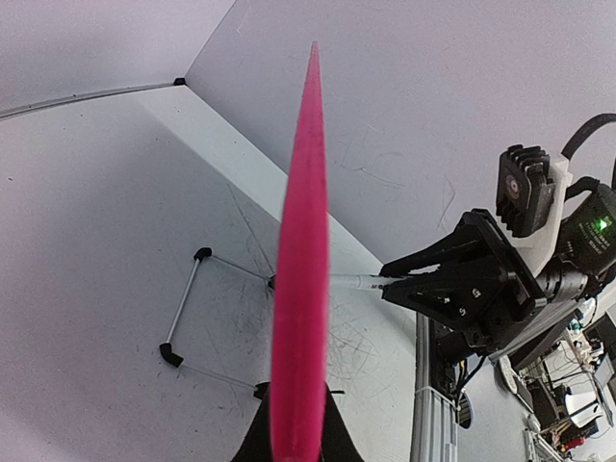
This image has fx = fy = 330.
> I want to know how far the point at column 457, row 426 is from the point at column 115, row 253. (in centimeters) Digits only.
59.4
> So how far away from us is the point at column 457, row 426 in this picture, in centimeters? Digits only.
45.9
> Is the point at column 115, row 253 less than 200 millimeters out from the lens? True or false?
False.
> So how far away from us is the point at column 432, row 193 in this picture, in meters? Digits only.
0.641
